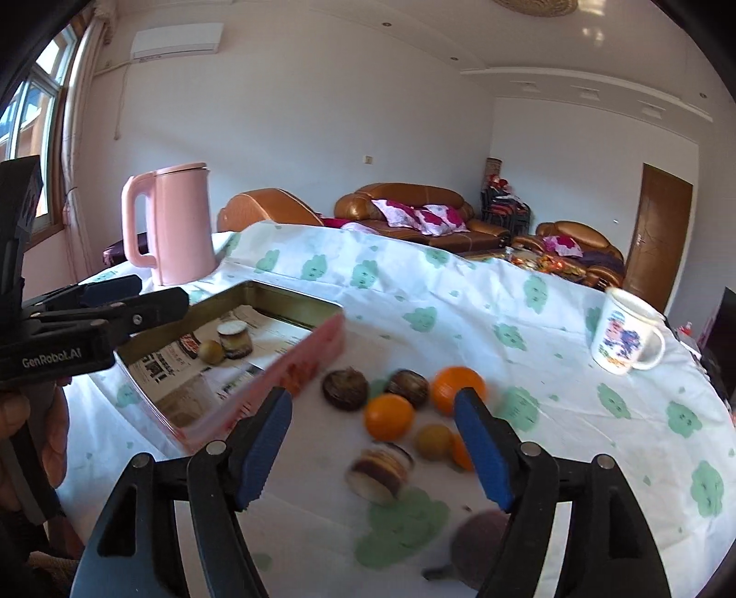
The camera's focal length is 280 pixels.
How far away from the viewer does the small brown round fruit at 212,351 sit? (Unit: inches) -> approx. 9.5 in
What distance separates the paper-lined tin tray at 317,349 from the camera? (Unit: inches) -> approx. 9.7 in
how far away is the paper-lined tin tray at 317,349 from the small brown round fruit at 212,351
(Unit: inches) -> approx. 4.2 in
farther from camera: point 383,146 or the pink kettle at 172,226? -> point 383,146
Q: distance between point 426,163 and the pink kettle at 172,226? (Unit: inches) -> approx. 137.7 in
